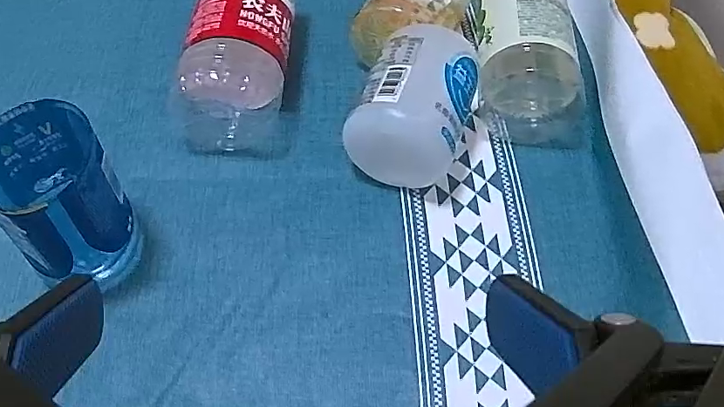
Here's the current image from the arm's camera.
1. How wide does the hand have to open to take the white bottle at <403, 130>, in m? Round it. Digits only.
0.05
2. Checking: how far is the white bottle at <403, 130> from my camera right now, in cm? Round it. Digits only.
32
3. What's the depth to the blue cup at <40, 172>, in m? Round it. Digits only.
0.32
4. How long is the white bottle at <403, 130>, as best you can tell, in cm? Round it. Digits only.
9
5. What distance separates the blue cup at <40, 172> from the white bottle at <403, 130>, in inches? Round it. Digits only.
7
